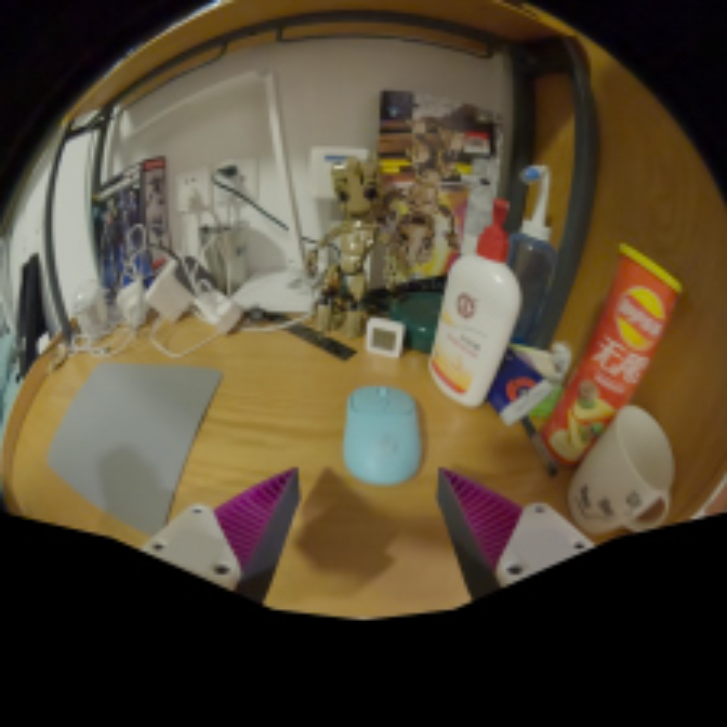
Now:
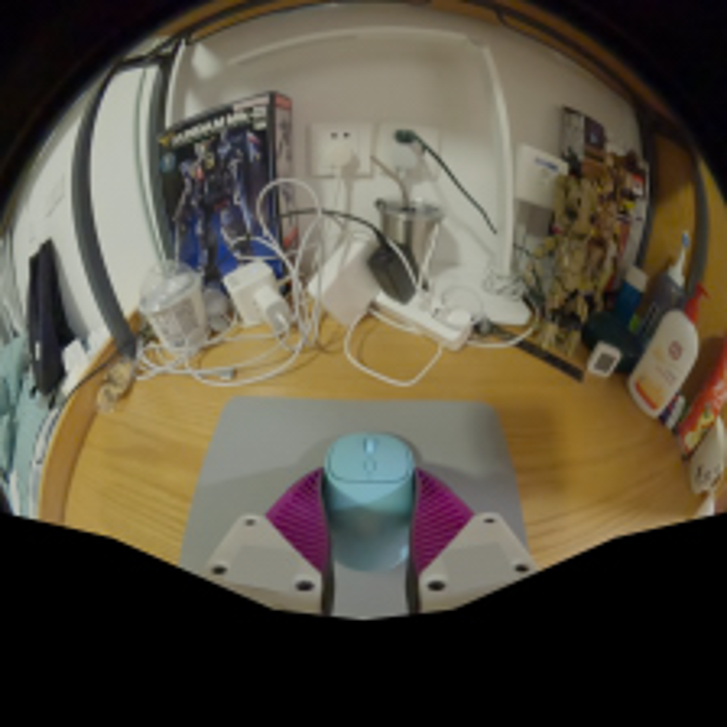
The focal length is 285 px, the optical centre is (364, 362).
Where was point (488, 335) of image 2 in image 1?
[266, 322]
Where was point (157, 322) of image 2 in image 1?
[79, 319]
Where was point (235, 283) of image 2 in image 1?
[119, 294]
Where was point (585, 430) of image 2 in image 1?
[310, 402]
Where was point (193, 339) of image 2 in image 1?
[95, 329]
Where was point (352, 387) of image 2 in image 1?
[150, 358]
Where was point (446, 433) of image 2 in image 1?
[176, 386]
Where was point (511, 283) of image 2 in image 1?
[305, 277]
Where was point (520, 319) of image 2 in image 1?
[303, 307]
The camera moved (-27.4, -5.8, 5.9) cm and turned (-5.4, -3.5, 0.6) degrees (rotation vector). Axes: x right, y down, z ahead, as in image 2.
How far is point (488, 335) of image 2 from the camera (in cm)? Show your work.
Match in image 1: (266, 322)
Lens distortion: too large to triangulate
Depth ≈ 32.9 cm
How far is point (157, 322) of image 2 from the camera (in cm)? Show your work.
Match in image 1: (79, 319)
Lens distortion: too large to triangulate
Depth ≈ 26.9 cm
